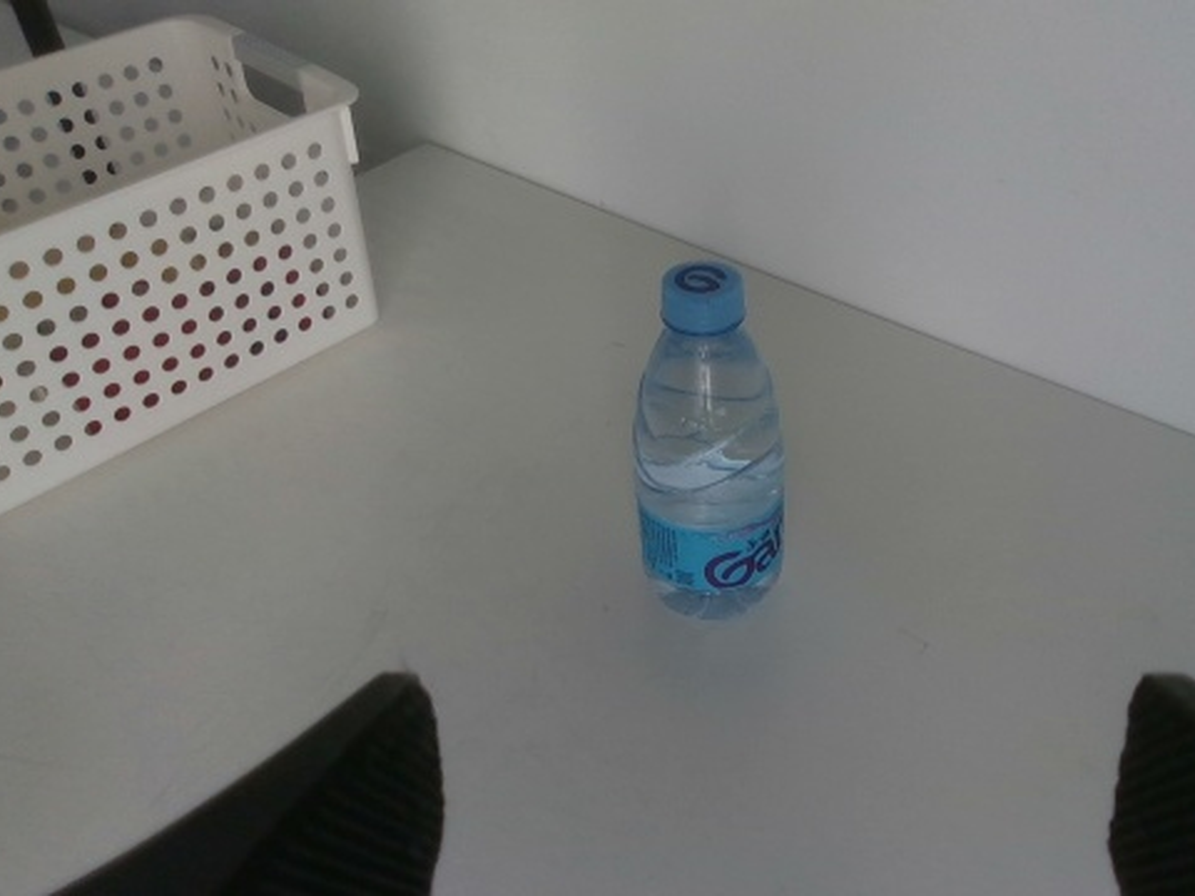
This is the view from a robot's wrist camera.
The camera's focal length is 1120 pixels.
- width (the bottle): 6.1 centimetres
